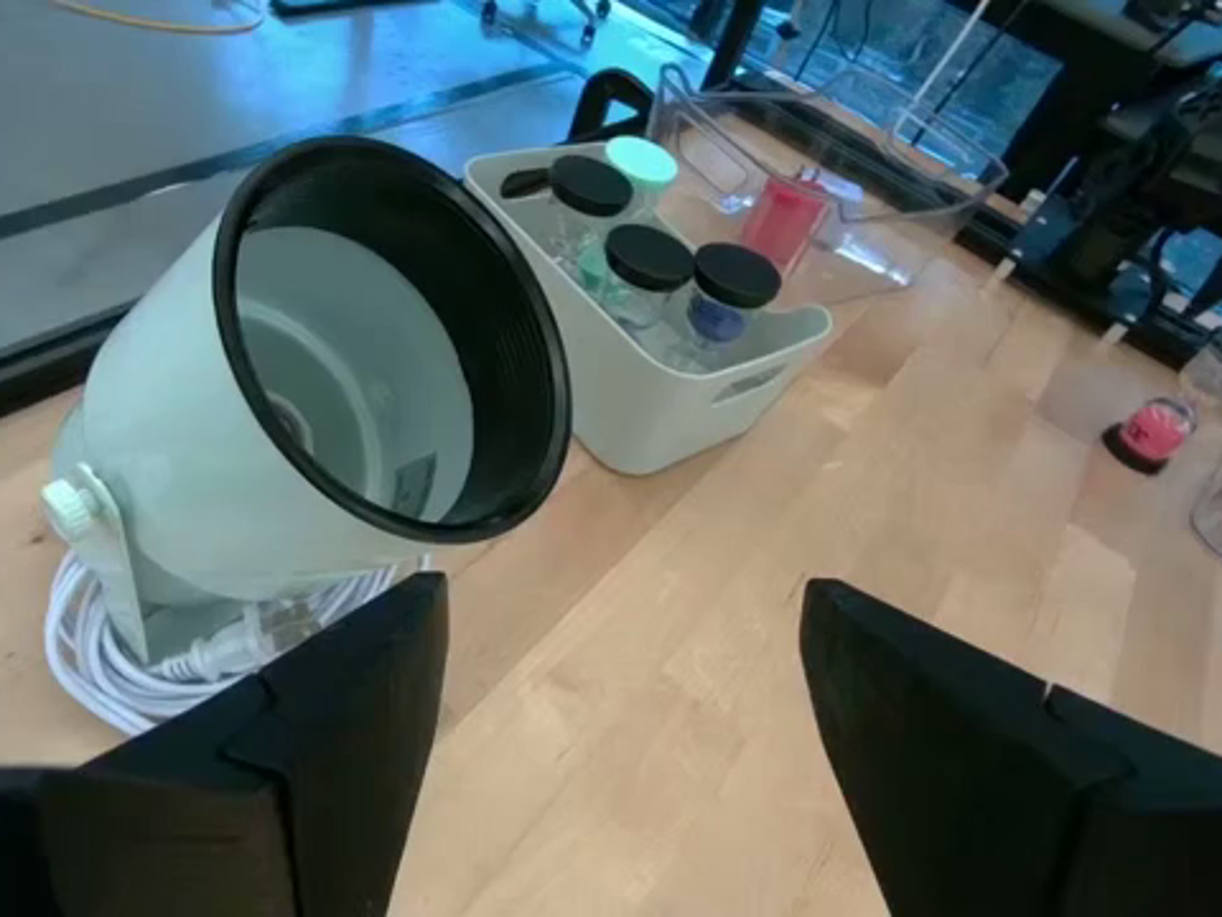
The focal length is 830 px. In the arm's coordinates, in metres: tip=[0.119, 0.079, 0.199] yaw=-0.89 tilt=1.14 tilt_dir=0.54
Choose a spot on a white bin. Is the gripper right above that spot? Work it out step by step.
White bin: at (653, 411)
Spot straight below the gripper: below the picture
Error right in the picture ≈ 0.089 m
Error up in the picture ≈ 0.234 m
Picture right, in the arm's axes = (cos(yaw), sin(yaw)) = (cos(-0.89), sin(-0.89)) = (0.629, -0.777)
Picture up, in the arm's axes = (-sin(yaw), cos(yaw)) = (0.777, 0.629)
Move = error right * picture right + error up * picture up = 0.089 * (0.629, -0.777) + 0.234 * (0.777, 0.629) = (0.238, 0.078) m
Goal = tip + move = (0.119, 0.079) + (0.238, 0.078) = (0.357, 0.157) m
Length of the move = sqrt(0.238^2 + 0.078^2) = 0.250 m
Lined up (within 0.02 m)? 0.250 >= 0.02, so no
